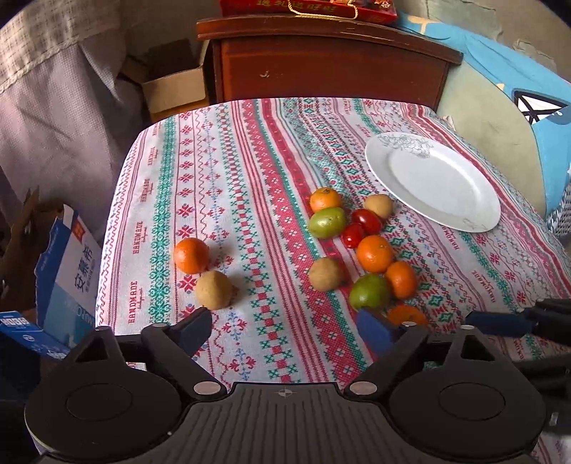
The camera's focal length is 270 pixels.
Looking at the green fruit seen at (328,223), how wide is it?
About 3.5 cm
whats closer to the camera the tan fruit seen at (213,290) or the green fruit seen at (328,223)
The tan fruit
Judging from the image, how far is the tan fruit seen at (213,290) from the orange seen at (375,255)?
About 13.4 cm
